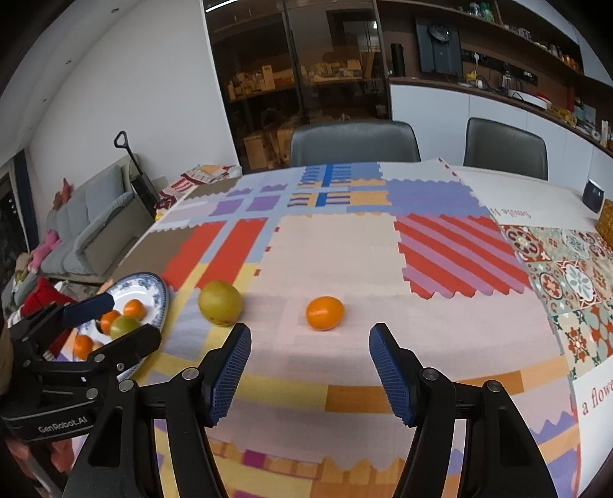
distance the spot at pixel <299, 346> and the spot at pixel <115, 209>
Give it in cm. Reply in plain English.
I'd say 198.5 cm.
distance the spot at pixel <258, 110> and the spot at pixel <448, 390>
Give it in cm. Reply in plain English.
I'd say 140.8 cm.
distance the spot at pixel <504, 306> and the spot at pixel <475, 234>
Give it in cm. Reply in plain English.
I'd say 13.8 cm.
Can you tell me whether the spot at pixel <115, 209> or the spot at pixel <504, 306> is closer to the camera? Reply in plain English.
That's the spot at pixel <504, 306>.
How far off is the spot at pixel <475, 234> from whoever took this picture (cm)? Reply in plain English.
The spot at pixel <475, 234> sits about 29.6 cm away.
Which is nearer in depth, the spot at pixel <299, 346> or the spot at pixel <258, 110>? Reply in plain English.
It's the spot at pixel <299, 346>.
